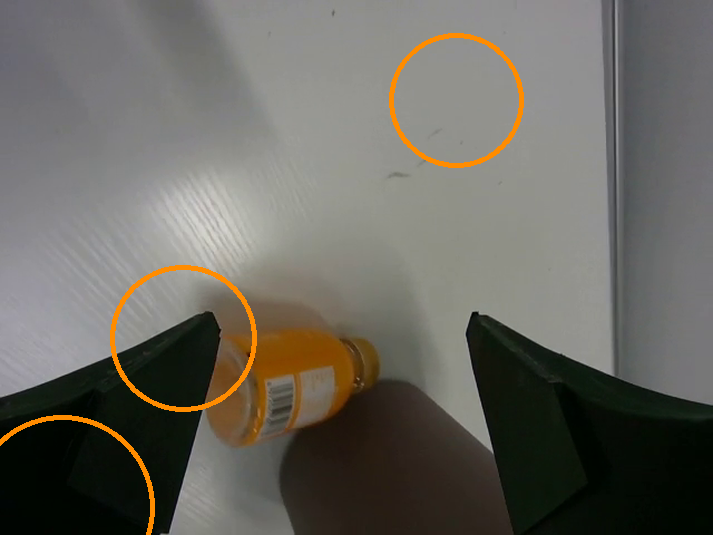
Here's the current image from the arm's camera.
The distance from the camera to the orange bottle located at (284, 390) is 24.3 centimetres.
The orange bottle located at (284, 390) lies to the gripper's left.
